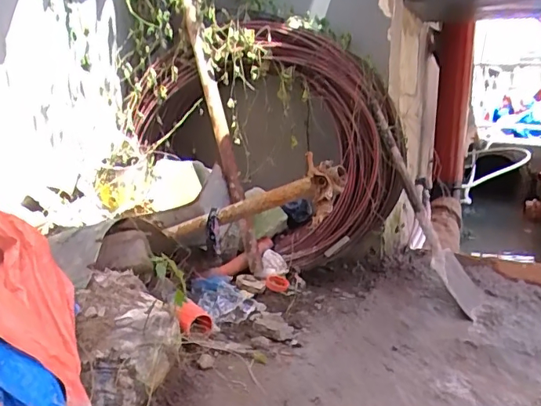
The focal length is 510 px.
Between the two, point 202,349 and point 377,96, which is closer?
point 202,349

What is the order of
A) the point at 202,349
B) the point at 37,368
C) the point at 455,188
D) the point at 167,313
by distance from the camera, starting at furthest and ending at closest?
the point at 455,188 → the point at 202,349 → the point at 167,313 → the point at 37,368

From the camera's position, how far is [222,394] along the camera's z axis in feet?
3.756

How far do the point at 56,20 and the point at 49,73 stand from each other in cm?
15.8

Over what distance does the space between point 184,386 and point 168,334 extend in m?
0.152

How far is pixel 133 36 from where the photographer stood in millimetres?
1493

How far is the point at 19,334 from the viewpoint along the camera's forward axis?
2.854 ft

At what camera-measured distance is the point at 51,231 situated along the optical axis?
1264mm

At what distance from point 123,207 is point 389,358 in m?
0.884

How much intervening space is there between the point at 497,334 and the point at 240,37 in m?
1.113

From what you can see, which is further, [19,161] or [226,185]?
[226,185]

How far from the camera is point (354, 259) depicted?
74.24 inches

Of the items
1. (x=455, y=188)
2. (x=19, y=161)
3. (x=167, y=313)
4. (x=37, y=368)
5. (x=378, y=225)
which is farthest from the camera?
(x=455, y=188)

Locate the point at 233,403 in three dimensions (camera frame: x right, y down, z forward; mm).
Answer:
(-83, 444, 1121)

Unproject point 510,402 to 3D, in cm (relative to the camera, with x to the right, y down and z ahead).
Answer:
(56.3, 46.7, 118.6)

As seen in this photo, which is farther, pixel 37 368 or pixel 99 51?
pixel 99 51

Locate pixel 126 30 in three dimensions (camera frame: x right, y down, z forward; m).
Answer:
(-0.424, -0.507, 1.490)

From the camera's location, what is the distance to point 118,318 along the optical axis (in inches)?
40.52

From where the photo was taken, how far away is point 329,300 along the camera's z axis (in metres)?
1.654

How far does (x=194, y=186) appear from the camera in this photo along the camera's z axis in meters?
1.790

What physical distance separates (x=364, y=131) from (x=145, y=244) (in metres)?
0.730

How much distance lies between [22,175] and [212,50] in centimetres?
64.2

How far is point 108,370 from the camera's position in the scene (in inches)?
39.04
